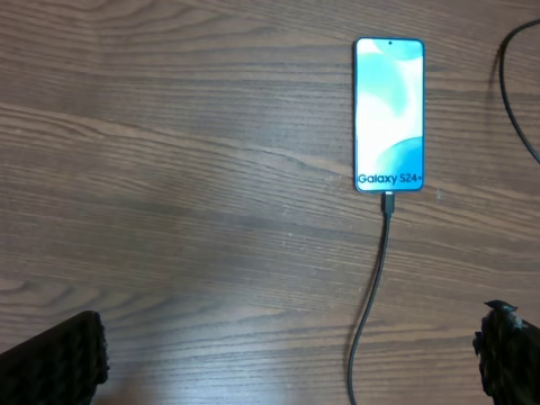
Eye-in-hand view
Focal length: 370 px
- Looking at this photo, what's the depth of point 41,84?
- Roughly 34.1 centimeters from the viewpoint.
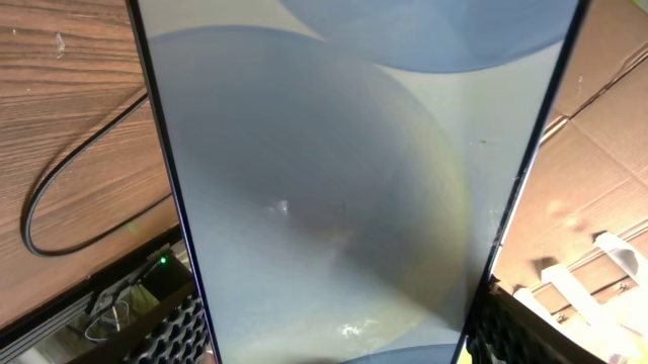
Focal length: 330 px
- Looking at this photo, what's the depth of point 347,140?
- Roughly 6.8 centimeters from the viewpoint.
